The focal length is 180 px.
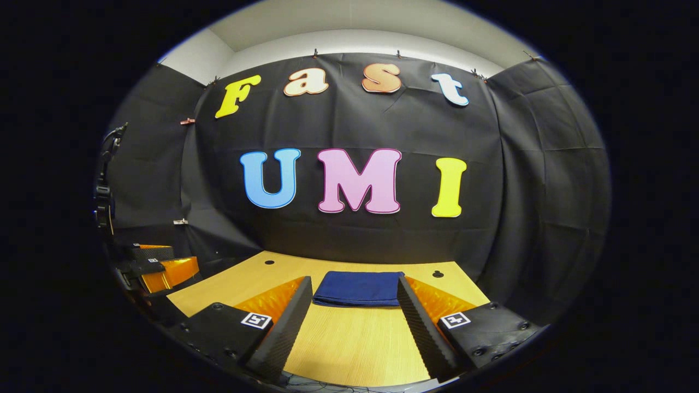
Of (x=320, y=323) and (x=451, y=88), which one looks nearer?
(x=320, y=323)

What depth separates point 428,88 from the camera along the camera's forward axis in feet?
2.115

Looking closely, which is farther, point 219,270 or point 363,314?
point 219,270

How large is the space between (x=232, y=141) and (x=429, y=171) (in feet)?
3.325

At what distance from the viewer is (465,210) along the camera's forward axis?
69.7 centimetres

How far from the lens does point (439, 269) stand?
2.281 feet

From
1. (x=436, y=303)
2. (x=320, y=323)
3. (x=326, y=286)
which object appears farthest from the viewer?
(x=326, y=286)

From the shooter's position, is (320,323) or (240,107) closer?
(320,323)

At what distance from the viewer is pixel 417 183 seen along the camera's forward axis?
71.6cm

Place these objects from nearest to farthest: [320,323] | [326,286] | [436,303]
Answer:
[436,303] < [320,323] < [326,286]

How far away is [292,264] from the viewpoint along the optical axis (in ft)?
2.685

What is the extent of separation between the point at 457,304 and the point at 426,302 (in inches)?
0.87

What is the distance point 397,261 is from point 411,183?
43.8cm

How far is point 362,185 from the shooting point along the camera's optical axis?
0.737 metres

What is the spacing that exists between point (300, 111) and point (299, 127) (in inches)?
3.94

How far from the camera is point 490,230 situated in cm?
68.7

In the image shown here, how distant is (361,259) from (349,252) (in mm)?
71

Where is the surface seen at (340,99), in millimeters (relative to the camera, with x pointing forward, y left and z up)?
(681, 46, 536)

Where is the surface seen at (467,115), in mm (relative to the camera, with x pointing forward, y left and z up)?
(639, -597, 491)

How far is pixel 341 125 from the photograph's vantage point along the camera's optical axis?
710 mm

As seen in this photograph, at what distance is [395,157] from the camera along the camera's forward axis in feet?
2.336

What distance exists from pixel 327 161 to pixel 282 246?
1.946 feet

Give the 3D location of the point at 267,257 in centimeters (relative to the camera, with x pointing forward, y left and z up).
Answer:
(87.5, 47.9, -36.9)
